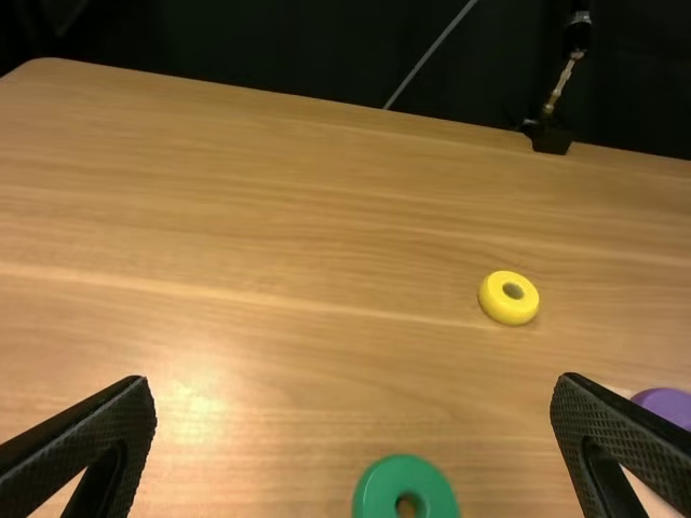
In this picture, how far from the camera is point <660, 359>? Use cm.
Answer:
33.9 centimeters
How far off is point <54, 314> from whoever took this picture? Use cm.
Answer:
28.8 centimeters
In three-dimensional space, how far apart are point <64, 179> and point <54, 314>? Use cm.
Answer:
16.0 centimeters
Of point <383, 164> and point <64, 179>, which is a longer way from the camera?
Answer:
Point <383, 164>
